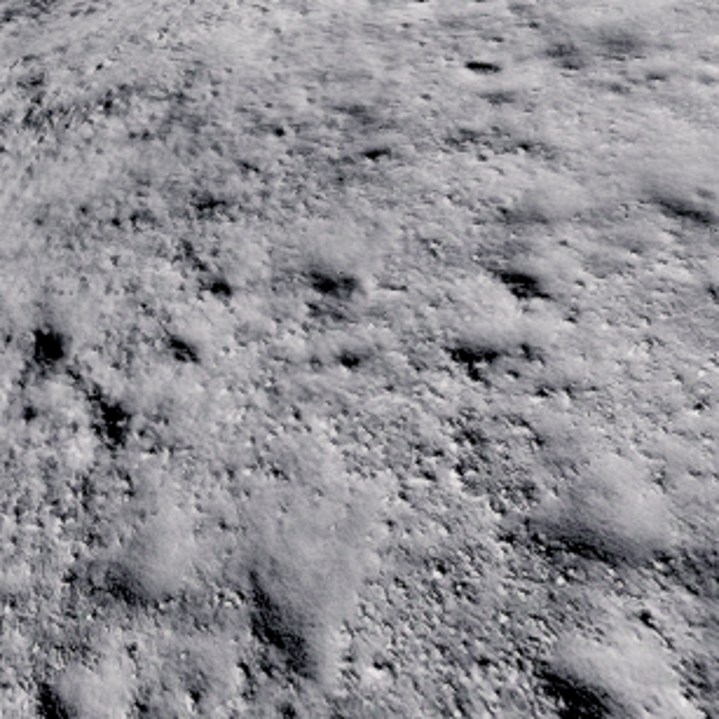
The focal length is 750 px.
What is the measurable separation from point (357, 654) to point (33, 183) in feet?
40.9

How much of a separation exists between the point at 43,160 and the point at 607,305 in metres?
12.9

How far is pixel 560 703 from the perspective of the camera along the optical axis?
5316 millimetres

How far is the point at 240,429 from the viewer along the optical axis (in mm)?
7995

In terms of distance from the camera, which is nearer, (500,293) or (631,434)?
(631,434)

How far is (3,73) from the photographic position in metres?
23.6

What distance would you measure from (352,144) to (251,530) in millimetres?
6574

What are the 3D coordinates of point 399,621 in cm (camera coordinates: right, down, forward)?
(31, 199, 606)

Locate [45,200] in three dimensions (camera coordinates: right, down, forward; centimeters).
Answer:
(-594, -306, 1405)

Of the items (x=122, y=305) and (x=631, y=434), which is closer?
(x=631, y=434)

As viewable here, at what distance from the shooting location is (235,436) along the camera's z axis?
7949 mm

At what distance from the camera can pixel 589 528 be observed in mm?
6027

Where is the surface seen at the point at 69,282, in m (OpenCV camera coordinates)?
(-4.42, -1.22, 11.43)

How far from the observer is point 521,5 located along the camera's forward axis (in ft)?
41.3

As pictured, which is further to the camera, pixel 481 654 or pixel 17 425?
pixel 17 425

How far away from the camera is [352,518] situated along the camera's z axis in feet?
22.4

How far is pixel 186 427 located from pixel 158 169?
6.69 meters

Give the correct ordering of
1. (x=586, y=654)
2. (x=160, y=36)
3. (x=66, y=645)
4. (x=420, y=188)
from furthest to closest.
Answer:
(x=160, y=36) > (x=420, y=188) > (x=66, y=645) > (x=586, y=654)

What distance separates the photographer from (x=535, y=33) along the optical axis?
1171 cm

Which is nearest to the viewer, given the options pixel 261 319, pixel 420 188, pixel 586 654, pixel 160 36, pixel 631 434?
pixel 586 654

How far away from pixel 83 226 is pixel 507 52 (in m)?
7.65

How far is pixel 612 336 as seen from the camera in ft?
23.4

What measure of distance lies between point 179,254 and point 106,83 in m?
9.89
